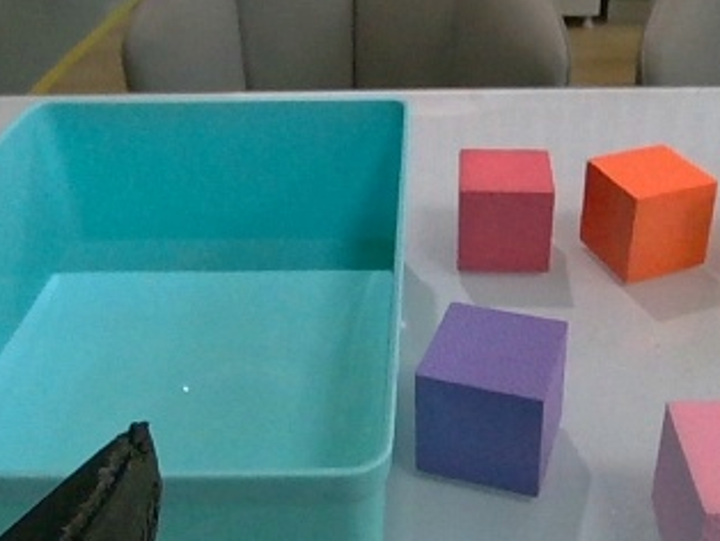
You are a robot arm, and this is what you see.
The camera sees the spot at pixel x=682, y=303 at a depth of 0.550 meters.
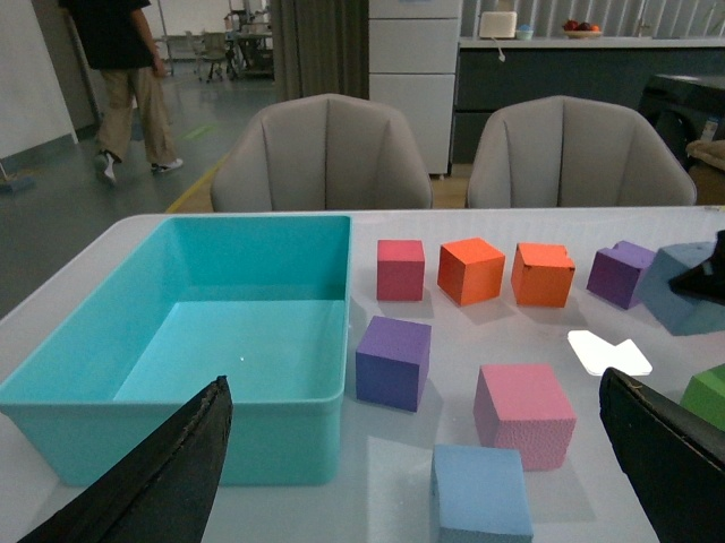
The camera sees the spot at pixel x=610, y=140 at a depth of 1.025 meters.
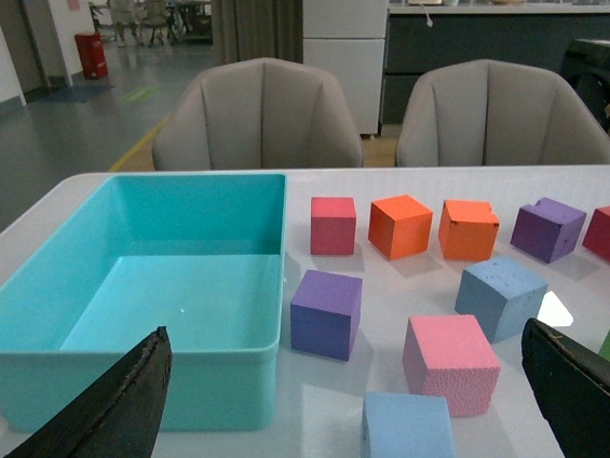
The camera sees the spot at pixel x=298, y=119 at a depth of 1.012 meters.
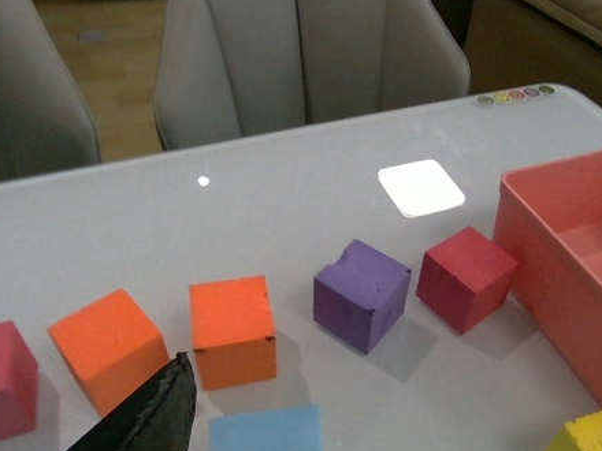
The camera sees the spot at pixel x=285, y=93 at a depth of 0.907 meters.
